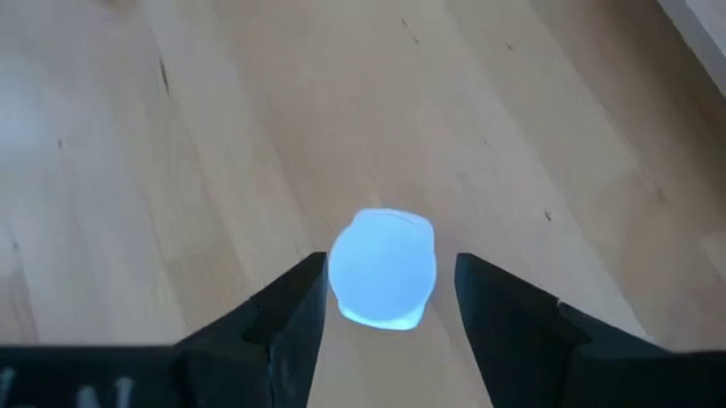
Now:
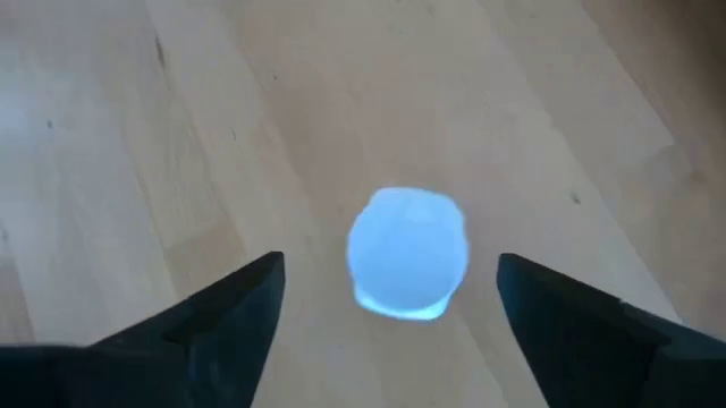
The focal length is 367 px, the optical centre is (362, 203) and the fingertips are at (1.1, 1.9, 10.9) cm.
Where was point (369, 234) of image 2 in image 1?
[350, 252]
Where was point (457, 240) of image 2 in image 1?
[428, 256]
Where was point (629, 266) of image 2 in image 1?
[597, 280]
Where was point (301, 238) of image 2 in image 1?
[292, 253]
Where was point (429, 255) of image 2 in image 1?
[399, 271]
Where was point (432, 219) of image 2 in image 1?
[406, 237]
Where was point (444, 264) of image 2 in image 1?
[415, 277]
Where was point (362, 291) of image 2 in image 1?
[344, 304]
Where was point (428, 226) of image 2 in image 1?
[402, 244]
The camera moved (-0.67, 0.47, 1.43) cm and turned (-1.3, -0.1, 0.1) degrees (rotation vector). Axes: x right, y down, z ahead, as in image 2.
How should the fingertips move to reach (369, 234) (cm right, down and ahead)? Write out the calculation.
Same point in image 1: (350, 252)
Lens distortion: small
Corrected for the turn = (350, 252) rotated by (1.3, 0.1, -0.1) degrees = (351, 244)
Disparity in x = 351 - 369 = -18 px
Pixels from centre = 351 - 362 = -11 px
Depth = (focal length * move right - pixels from centre * move ahead) / disparity = (367 * (-0.67) - (-11) * 1.43) / (-18) = (-245.89 - (-15.73)) / (-18) = -230.16 / (-18) = 12.8 cm
Right of the camera = (x - centre x) * depth / focal length = (369 - 362) * 12.8 / 367 = 0.2 cm
Down from the camera = (y - centre y) * depth / focal length = (234 - 203) * 12.8 / 367 = 1.1 cm
From the fingertips = (right, down, depth) - fingertips = (0.2, 1.1, 12.8) - (1.1, 1.9, 10.9) = (-0.9, -0.8, 1.9) cm
Between the fingers? no
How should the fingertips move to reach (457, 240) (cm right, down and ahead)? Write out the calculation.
Same point in image 1: (428, 256)
Lens distortion: small
Corrected for the turn = (428, 256) rotated by (1.3, 0.1, -0.1) degrees = (429, 247)
Disparity in x = 429 - 457 = -28 px
Pixels from centre = 429 - 362 = 67 px
Depth = (focal length * move right - pixels from centre * move ahead) / disparity = (367 * (-0.67) - 67 * 1.43) / (-28) = (-245.89 - 95.81) / (-28) = -341.7 / (-28) = 12.2 cm
Right of the camera = (x - centre x) * depth / focal length = (457 - 362) * 12.2 / 367 = 3.2 cm
Down from the camera = (y - centre y) * depth / focal length = (240 - 203) * 12.2 / 367 = 1.2 cm
From the fingertips = (right, down, depth) - fingertips = (3.2, 1.2, 12.2) - (1.1, 1.9, 10.9) = (2.1, -0.7, 1.3) cm
Between the fingers? maybe
